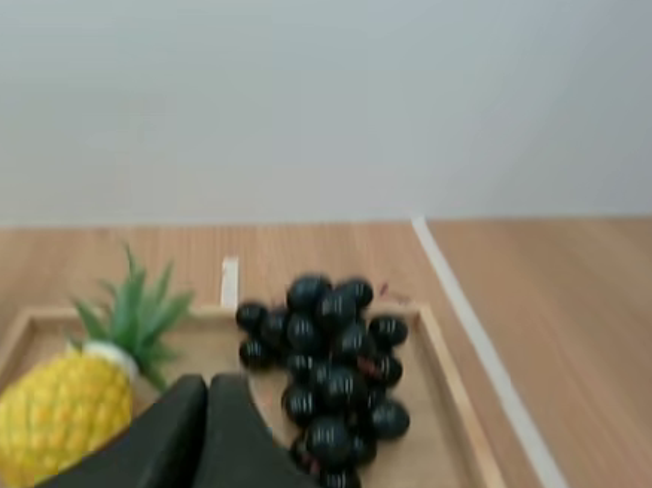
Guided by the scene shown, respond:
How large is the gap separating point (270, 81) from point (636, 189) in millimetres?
346

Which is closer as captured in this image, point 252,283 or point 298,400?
point 298,400

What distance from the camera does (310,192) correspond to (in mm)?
500

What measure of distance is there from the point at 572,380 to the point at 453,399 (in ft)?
0.311

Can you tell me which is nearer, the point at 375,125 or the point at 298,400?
the point at 298,400

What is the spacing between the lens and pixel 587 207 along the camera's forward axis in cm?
54.6

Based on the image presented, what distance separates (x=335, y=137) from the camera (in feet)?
1.567

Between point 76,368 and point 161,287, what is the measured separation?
0.237ft

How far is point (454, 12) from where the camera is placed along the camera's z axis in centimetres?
43.7

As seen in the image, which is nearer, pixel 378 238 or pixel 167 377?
pixel 167 377

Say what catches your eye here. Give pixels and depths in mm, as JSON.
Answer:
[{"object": "yellow toy pineapple", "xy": [72, 400], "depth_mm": 238}, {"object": "wooden tray", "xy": [451, 467], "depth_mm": 291}]

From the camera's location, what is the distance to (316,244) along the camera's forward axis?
0.481 m

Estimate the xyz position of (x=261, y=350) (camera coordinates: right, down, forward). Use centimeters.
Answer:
(-3.7, 6.0, 32.5)

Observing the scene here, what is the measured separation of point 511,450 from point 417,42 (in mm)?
296

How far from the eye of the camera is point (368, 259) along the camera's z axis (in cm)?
46.6

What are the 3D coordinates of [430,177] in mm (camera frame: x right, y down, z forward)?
(90, -57, 509)

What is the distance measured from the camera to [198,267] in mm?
443

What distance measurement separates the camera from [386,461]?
291 mm
